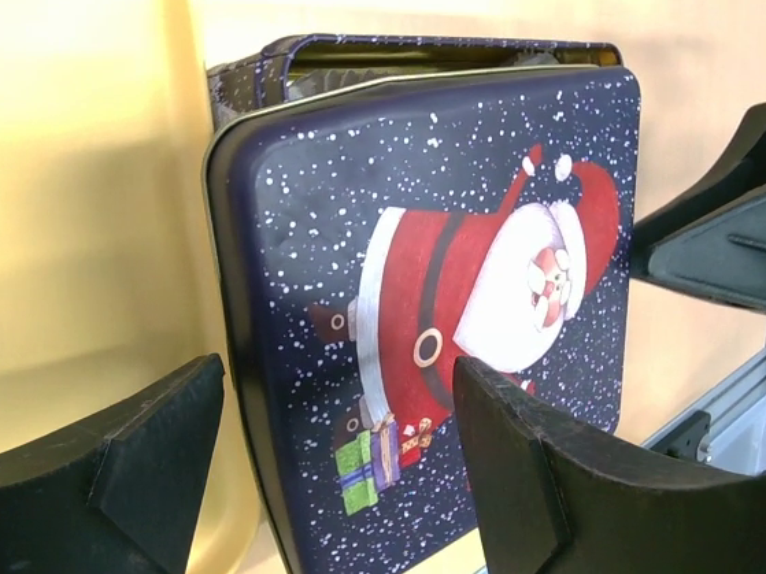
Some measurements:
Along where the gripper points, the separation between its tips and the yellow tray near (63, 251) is 3.3 centimeters.
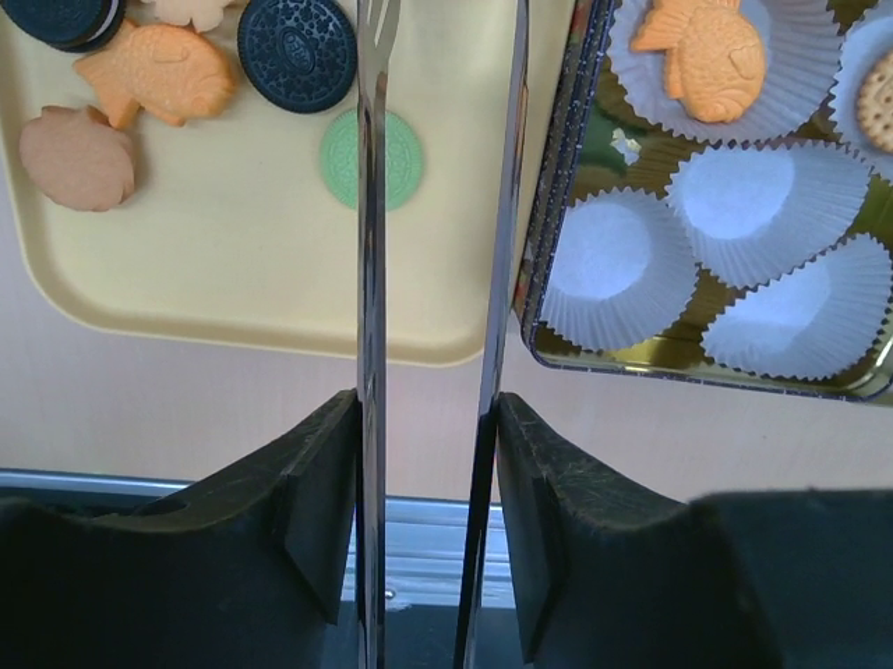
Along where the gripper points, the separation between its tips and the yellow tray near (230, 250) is 11.1 centimeters.
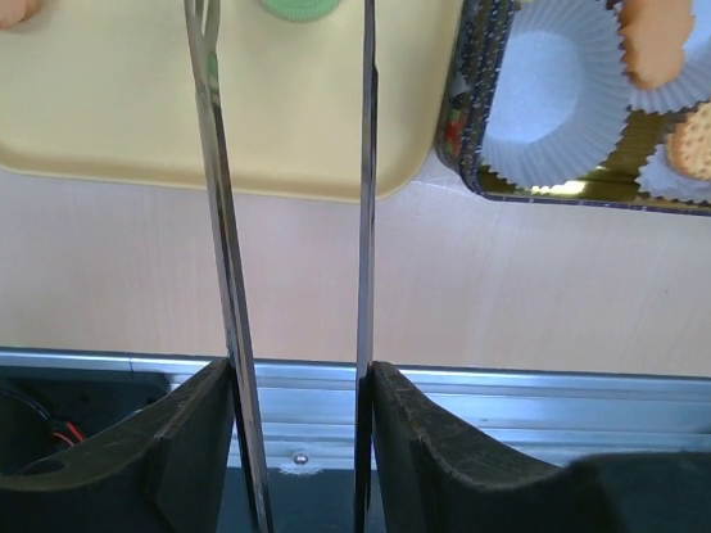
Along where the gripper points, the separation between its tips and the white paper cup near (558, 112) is 13.8 centimeters.
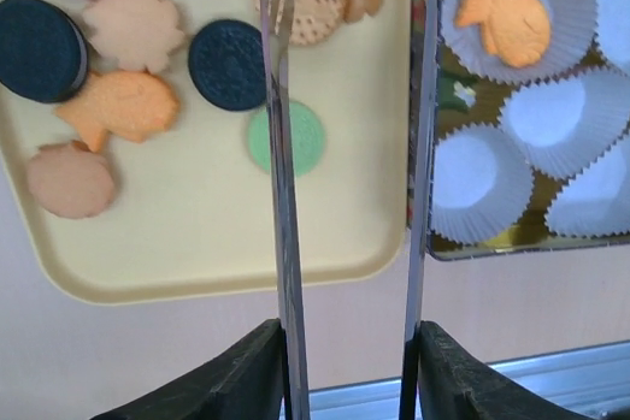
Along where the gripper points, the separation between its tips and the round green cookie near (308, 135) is 15.5 centimeters.
